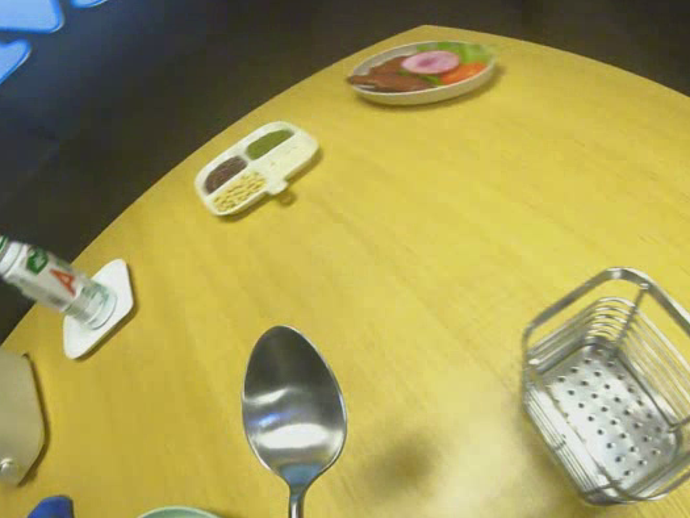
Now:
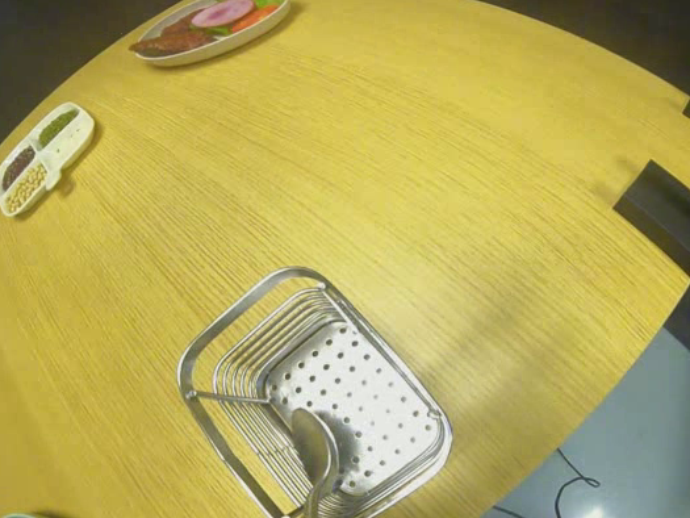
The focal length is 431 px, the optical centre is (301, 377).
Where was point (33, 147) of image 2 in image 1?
[242, 157]
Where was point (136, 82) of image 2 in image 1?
[352, 113]
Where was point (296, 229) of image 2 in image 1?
[543, 263]
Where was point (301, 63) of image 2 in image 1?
[520, 121]
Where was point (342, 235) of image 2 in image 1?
[587, 273]
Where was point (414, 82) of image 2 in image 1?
[622, 151]
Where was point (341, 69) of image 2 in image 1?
[557, 131]
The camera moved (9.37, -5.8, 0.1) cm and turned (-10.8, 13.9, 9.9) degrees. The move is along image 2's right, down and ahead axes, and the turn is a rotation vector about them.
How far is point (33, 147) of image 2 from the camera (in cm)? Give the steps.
Match in image 1: (242, 157)
Lens distortion: too large to triangulate
Depth by eye: about 41.6 cm
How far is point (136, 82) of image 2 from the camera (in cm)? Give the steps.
Match in image 1: (352, 113)
Lens distortion: too large to triangulate
Depth by eye: about 39.2 cm
